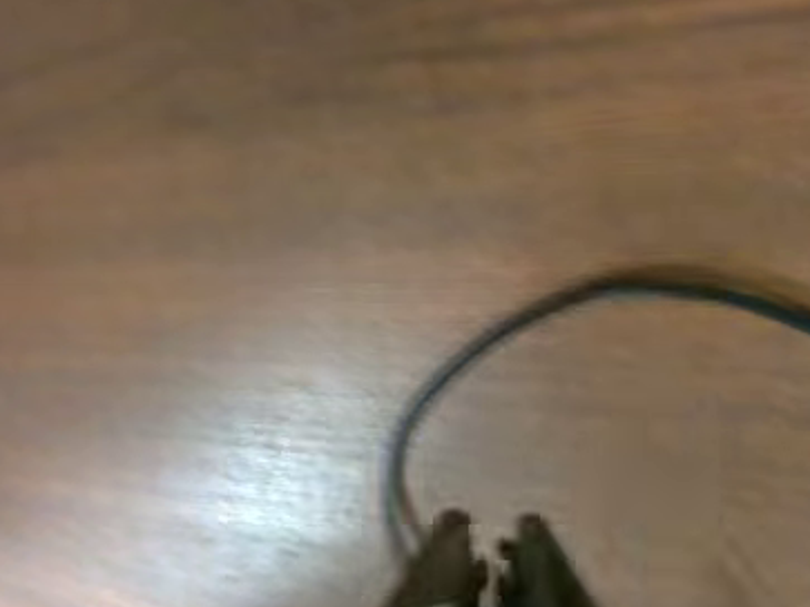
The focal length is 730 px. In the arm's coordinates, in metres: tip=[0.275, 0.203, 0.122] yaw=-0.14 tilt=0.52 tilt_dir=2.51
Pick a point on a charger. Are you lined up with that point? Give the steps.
Charger: at (686, 295)
Where the gripper would land: (703, 327)
Offset right in the picture ≈ -0.006 m
Offset up in the picture ≈ 0.008 m
Picture right, in the arm's axes = (cos(yaw), sin(yaw)) = (cos(-0.14), sin(-0.14)) = (0.990, -0.140)
Picture up, in the arm's axes = (-sin(yaw), cos(yaw)) = (0.140, 0.990)
Move = offset right × picture right + offset up × picture up = -0.006 × (0.990, -0.140) + 0.008 × (0.140, 0.990) = (-0.005, 0.009) m
Goal = tip + move = (0.275, 0.203) + (-0.005, 0.009) = (0.270, 0.212) m
Length of the move = √((-0.005)² + 0.009²) = 0.010 m
Lined up (within 0.02 m)? 0.010 < 0.02, so yes
